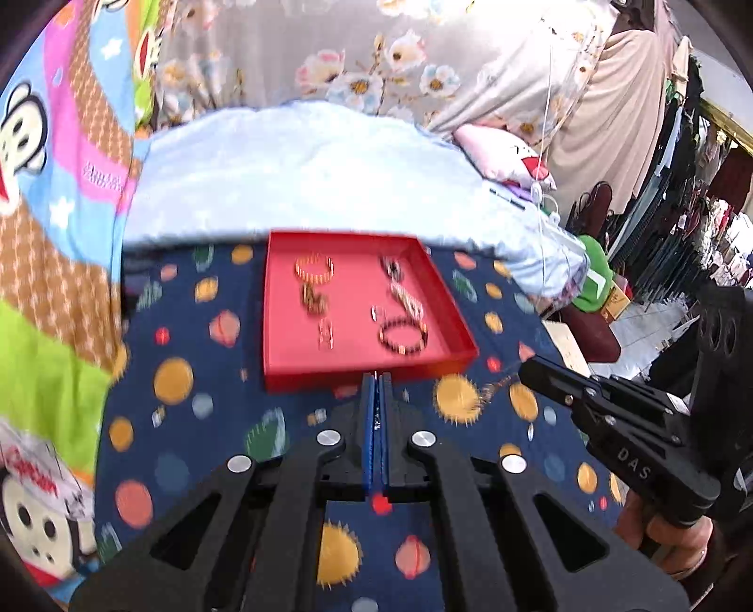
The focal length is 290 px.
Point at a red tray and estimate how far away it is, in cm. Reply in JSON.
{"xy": [348, 249], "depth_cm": 46.5}
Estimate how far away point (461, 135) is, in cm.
104.5
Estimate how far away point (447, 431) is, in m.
0.304
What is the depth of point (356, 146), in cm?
81.1
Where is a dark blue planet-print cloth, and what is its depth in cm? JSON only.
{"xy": [189, 402], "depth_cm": 25.2}
